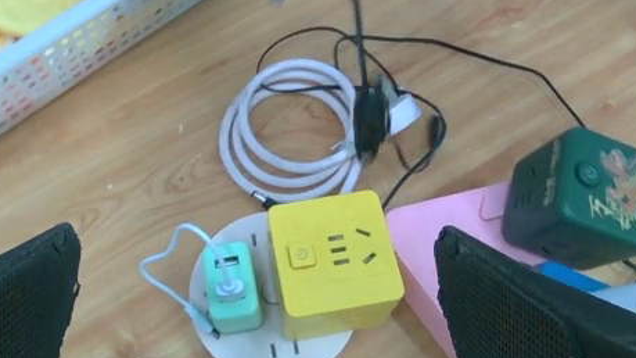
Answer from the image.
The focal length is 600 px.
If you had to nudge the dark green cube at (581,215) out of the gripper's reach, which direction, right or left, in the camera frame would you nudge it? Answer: right
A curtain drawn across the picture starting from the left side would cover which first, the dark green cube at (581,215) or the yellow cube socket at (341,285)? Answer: the yellow cube socket
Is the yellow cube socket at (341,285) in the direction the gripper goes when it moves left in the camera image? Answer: no
